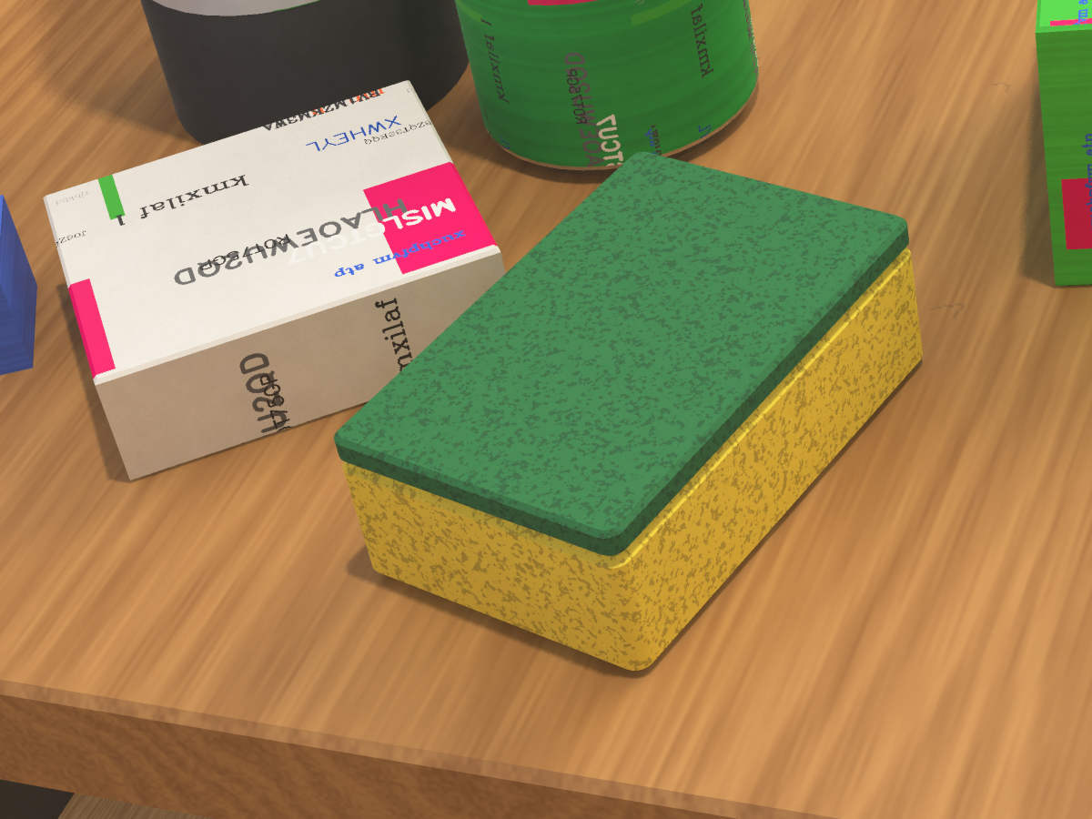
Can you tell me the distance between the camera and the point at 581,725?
1.538 feet

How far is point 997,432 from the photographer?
510 millimetres

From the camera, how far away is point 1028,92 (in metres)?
0.60

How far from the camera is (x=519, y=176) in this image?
0.61 metres

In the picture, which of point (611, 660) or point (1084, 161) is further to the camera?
point (1084, 161)

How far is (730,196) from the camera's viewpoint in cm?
52.6

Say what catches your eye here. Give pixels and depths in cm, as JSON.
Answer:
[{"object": "sponge", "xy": [634, 404], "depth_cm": 48.0}]

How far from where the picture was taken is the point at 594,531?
0.46 m

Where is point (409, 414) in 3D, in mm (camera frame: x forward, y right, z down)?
(490, -25, 1)

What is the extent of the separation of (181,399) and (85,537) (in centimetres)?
3.4

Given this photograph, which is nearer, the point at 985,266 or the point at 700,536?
the point at 700,536

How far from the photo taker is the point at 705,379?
0.48 m

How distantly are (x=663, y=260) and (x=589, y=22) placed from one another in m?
0.08

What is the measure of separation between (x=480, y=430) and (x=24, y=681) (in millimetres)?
103

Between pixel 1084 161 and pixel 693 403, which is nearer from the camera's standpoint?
pixel 693 403

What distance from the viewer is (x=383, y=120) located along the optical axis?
588 mm

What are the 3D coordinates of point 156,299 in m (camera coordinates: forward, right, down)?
(0.549, -0.081, -0.023)
